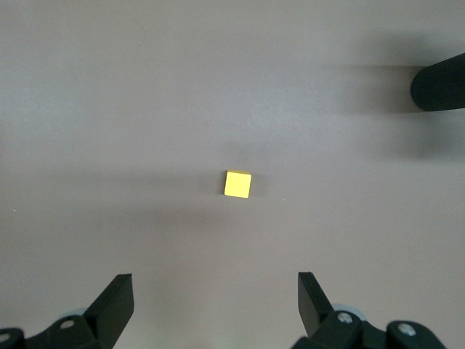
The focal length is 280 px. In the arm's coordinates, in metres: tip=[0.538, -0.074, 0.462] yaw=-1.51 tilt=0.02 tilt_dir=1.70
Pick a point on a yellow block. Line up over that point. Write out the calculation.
Yellow block: pixel (237, 179)
Spot straight below the gripper: (231, 180)
Error right in the picture: about 0.014 m
Error up in the picture: about 0.002 m
Picture right, in the arm's axes = (cos(yaw), sin(yaw)) = (cos(-1.51), sin(-1.51)) = (0.061, -0.998)
Picture up, in the arm's axes = (-sin(yaw), cos(yaw)) = (0.998, 0.061)
Move = error right * picture right + error up * picture up = 0.014 * (0.061, -0.998) + 0.002 * (0.998, 0.061) = (0.003, -0.014) m
Goal = tip + move = (0.538, -0.074) + (0.003, -0.014) = (0.541, -0.088) m
Distance to move = sqrt(0.003^2 + (-0.014)^2) = 0.014 m
Lined up already (within 0.02 m)? 0.014 < 0.02, so yes
